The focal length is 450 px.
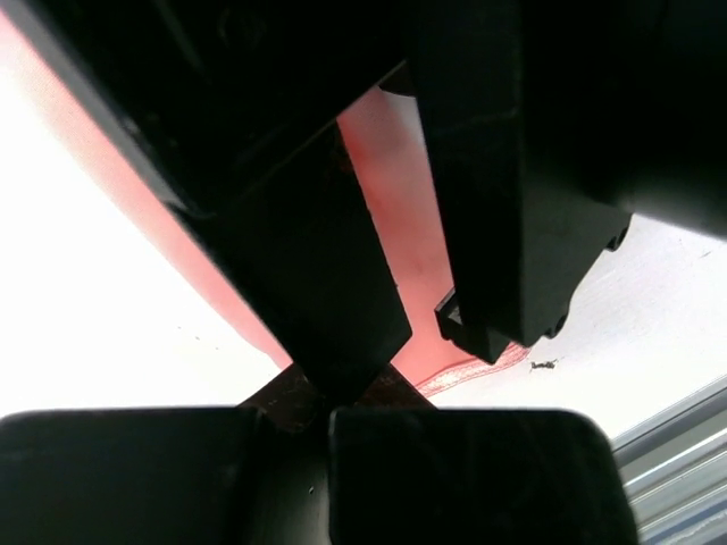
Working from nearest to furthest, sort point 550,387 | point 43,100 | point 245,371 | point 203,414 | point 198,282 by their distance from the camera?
1. point 203,414
2. point 43,100
3. point 198,282
4. point 245,371
5. point 550,387

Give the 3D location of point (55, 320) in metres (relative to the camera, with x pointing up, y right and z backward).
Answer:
(-0.017, -0.126, -0.178)

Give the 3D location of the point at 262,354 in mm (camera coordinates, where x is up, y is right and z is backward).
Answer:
(-33, -45, -194)

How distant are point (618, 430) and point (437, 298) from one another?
0.459 ft

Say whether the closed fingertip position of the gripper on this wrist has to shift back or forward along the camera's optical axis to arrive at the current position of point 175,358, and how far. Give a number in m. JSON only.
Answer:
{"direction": "forward", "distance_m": 0.041}

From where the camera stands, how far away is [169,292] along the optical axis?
17.7cm

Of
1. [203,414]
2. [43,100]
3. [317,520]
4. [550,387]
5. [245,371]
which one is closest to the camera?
[203,414]

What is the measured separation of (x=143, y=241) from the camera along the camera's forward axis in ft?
0.55

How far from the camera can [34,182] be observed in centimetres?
15.4

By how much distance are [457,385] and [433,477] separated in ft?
0.62

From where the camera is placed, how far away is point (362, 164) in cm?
16.0

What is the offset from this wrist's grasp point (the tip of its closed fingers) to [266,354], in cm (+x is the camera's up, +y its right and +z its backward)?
(-1.7, -3.8, -4.5)

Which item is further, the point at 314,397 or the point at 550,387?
the point at 550,387

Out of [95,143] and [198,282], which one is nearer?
[95,143]

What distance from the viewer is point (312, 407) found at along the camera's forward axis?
0.08 metres

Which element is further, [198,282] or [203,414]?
[198,282]

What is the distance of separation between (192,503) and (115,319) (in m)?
0.18

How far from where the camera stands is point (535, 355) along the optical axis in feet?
0.69

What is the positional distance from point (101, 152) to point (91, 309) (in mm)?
64

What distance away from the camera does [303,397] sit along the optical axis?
81mm

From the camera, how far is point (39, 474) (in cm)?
3.1

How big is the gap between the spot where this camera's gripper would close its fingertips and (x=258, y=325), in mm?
55

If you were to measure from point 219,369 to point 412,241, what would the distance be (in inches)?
3.99

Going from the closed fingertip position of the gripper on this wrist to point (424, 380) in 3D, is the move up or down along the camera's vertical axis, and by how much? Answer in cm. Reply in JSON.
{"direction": "down", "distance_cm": 3.0}

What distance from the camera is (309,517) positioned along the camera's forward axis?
0.213ft

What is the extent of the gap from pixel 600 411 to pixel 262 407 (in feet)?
0.70

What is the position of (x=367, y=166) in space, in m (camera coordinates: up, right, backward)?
(0.041, 0.000, -0.160)
